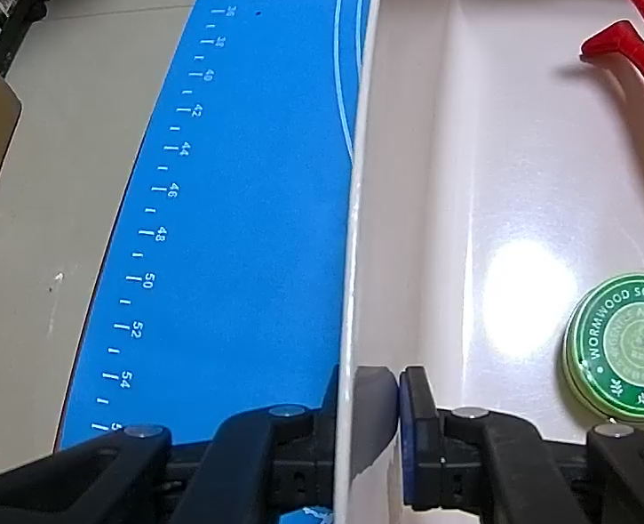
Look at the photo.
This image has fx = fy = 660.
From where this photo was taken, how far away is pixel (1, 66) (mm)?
About 950 mm.

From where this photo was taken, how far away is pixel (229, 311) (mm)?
About 241 mm.

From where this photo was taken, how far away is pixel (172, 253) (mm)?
About 254 mm.

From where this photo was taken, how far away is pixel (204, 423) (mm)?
About 226 mm.

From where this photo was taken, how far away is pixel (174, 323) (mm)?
About 243 mm.

